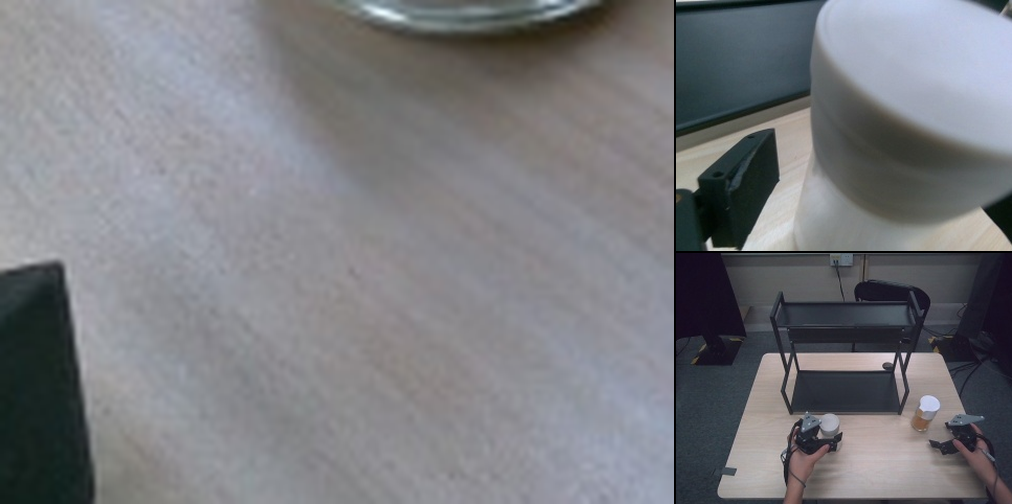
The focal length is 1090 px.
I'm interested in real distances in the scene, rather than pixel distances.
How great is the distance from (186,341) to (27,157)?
3.7 cm

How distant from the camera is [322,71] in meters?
0.154

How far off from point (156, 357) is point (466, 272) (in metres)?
0.039

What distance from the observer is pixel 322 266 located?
0.461 feet

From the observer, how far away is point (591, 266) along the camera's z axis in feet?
0.440

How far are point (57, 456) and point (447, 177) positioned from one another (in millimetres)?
66

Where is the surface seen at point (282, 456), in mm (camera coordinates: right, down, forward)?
(-6, 24, 130)

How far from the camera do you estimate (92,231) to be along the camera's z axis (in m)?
0.148

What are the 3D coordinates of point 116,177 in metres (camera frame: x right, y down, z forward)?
(-0.028, -0.010, 0.151)

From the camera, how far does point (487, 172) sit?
5.62 inches

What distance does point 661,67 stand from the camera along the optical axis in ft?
0.478

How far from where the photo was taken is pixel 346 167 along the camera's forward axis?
147 mm

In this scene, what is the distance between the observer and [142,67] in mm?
159

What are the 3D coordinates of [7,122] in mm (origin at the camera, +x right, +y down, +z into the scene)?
(-44, -18, 159)

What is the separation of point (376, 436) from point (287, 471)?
1.1cm

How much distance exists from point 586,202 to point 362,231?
0.096 ft

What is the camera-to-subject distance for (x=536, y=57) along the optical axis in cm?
15.0
